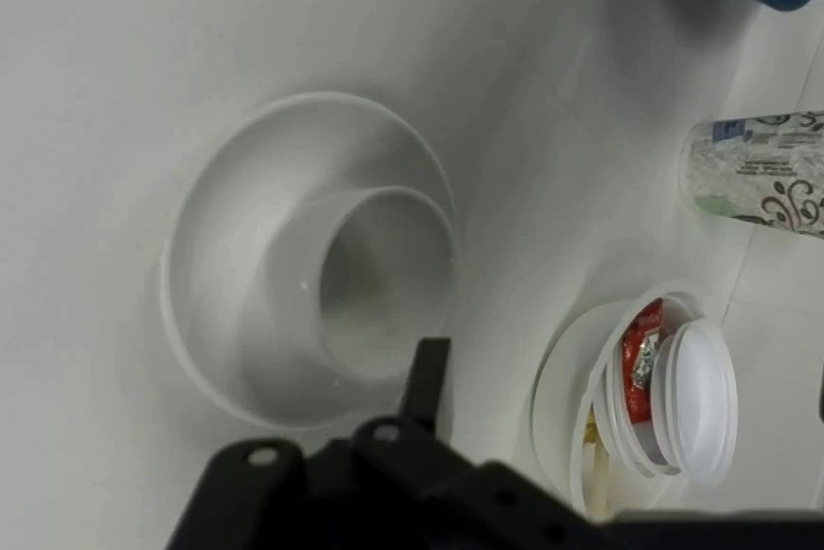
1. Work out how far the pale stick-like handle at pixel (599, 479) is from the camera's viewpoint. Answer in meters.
0.362 m
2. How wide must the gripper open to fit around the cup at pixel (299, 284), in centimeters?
7.9 cm
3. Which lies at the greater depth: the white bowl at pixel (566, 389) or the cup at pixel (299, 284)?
The white bowl
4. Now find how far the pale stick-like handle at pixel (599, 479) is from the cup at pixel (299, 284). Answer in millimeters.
204 mm
